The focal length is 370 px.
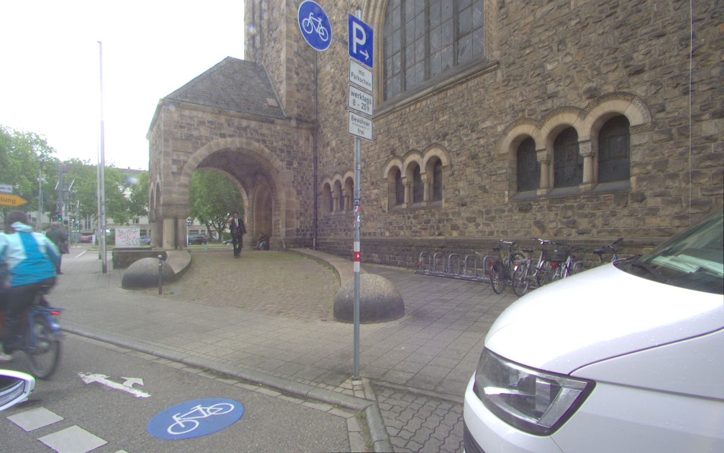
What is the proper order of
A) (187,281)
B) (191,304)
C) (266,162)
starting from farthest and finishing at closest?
(266,162) > (187,281) > (191,304)

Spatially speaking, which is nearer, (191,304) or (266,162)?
(191,304)

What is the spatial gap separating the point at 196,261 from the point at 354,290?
9973 mm

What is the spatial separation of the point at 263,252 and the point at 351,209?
15.5 feet

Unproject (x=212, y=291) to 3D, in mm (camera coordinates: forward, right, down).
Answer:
(9155, -3720, 1392)

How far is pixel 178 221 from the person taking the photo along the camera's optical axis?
53.4 ft

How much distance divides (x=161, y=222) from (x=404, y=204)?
12404 millimetres

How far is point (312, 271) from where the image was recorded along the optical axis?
39.9 feet

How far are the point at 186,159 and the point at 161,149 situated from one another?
1289 mm

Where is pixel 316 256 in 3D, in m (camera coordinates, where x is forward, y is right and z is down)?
(14.77, -1.84, 0.89)

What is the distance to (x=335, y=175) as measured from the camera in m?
17.8

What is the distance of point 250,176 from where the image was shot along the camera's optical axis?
22.0 m

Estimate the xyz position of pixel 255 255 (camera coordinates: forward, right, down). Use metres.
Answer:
(16.22, -4.67, 0.94)

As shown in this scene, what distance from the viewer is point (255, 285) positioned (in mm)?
9787

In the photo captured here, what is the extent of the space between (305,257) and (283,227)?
335 cm

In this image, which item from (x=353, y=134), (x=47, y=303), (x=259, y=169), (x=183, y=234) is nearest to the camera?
(x=353, y=134)

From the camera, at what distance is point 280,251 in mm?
18722

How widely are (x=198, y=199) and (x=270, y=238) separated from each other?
50.7m

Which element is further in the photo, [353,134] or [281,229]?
[281,229]

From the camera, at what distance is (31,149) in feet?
251

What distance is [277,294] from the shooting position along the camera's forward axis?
8793 millimetres

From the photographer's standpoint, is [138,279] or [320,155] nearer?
[138,279]

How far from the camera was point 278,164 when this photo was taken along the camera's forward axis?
59.9 feet
